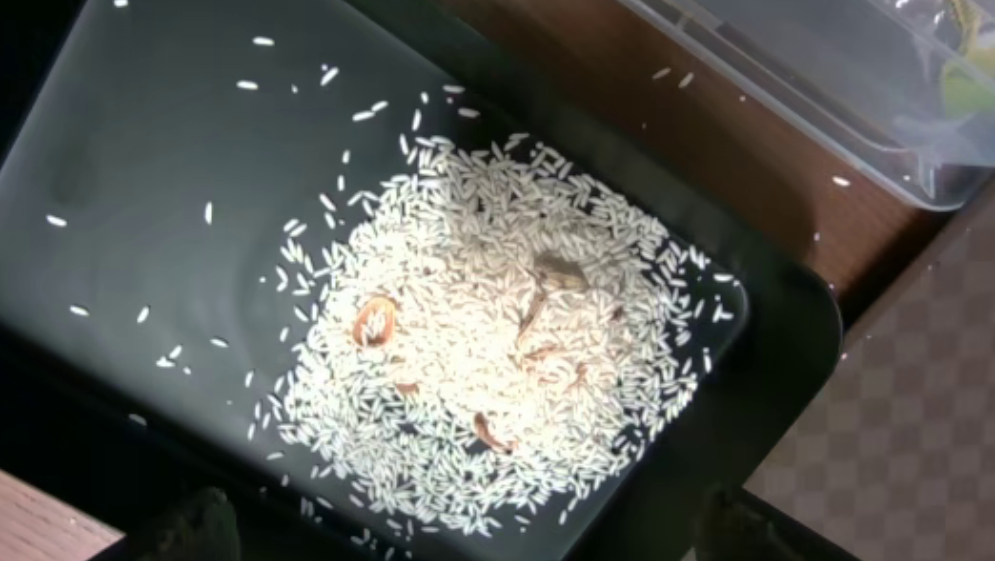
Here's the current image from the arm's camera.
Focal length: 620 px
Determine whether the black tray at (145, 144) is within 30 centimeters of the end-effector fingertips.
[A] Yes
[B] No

A

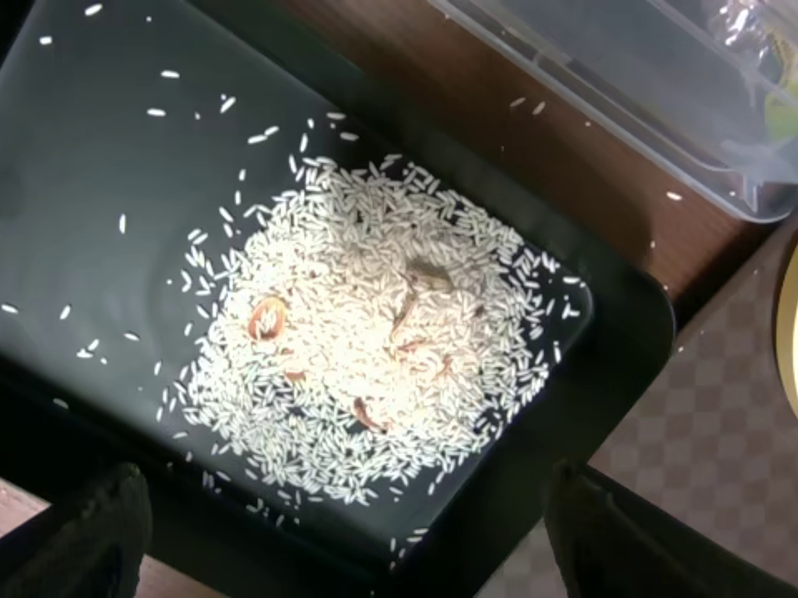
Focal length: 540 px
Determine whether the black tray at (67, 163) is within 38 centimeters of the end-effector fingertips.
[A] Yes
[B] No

A

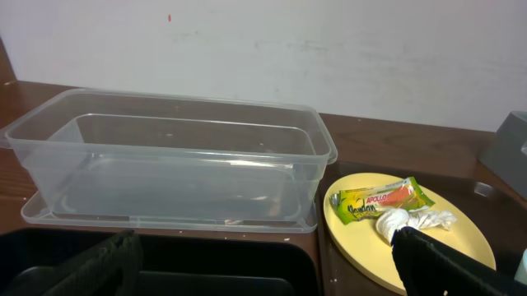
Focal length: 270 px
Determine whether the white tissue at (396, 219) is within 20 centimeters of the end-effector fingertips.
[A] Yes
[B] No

B

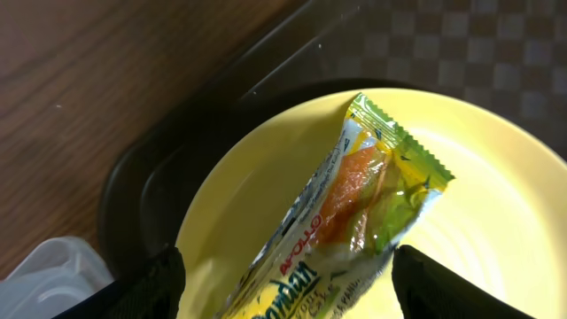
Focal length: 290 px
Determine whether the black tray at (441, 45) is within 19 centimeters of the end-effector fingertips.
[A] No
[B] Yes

B

